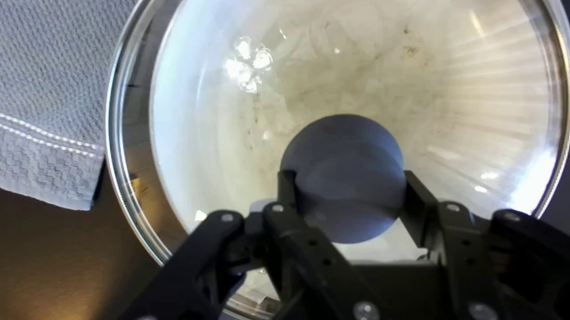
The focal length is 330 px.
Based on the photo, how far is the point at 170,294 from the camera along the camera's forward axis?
0.082 m

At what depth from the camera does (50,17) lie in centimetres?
24.6

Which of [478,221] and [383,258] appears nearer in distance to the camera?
[478,221]

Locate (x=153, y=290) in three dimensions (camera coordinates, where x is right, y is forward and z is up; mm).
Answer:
(-34, 84, -33)

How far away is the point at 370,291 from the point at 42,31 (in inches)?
11.73

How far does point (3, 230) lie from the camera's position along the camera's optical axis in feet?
0.972

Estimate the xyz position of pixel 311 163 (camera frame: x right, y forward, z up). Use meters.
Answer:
(0.011, 0.150, -0.001)

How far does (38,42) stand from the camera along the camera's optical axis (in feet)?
0.822

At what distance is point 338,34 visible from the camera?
25.3cm

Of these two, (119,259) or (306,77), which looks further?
(119,259)

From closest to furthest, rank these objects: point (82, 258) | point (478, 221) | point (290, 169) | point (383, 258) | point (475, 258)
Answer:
point (475, 258) → point (478, 221) → point (290, 169) → point (383, 258) → point (82, 258)

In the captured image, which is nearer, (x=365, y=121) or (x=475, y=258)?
(x=475, y=258)

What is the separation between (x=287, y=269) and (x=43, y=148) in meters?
0.265

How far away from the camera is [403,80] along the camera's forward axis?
262mm

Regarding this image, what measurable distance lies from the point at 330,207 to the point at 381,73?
0.155 metres

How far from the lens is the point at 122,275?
1.027ft

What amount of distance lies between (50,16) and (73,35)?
0.020m

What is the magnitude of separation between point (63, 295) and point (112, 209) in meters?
0.108

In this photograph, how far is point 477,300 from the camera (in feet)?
0.238

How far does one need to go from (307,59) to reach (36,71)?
213mm

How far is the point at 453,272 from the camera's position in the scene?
0.276 feet

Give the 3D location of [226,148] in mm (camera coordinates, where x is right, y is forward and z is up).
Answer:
(-49, 266, 10)

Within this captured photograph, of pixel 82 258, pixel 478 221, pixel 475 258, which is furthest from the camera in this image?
pixel 82 258
